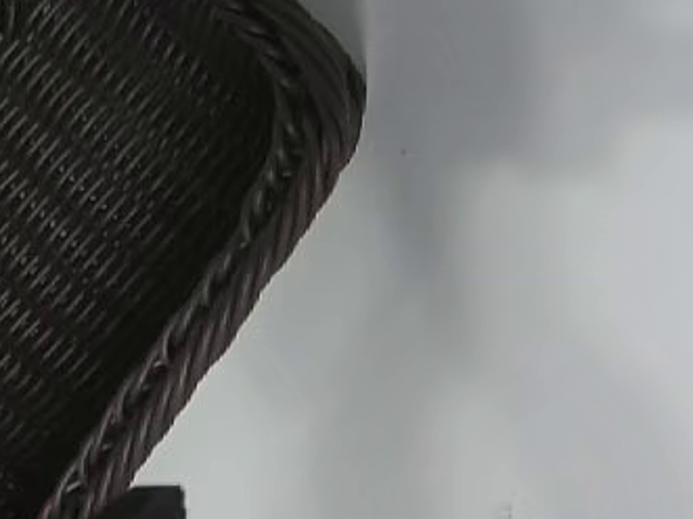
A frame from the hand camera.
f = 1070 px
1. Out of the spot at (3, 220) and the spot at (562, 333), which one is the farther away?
The spot at (3, 220).
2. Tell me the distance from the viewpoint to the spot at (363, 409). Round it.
34 centimetres.
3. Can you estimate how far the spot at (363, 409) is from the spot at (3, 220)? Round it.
14 centimetres.
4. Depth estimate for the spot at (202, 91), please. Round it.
34 centimetres.
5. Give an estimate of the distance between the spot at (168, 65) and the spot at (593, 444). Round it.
17 centimetres.
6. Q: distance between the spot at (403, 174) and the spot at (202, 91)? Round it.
7 centimetres.
